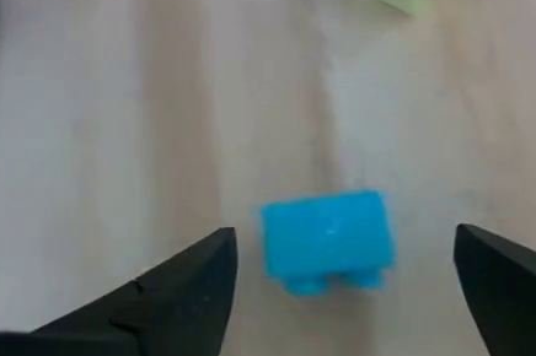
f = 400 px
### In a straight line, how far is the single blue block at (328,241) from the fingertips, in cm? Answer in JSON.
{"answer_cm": 1.0}

